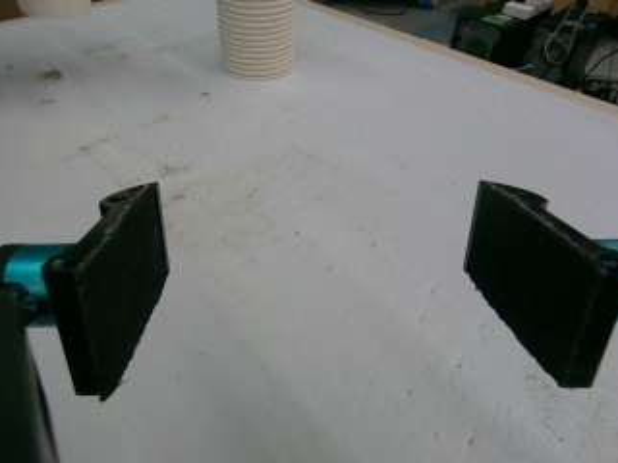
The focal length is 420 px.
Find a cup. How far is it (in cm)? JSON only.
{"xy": [257, 22], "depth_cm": 36.5}
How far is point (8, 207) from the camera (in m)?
0.265
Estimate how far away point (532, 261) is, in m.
0.087
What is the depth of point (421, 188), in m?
0.284
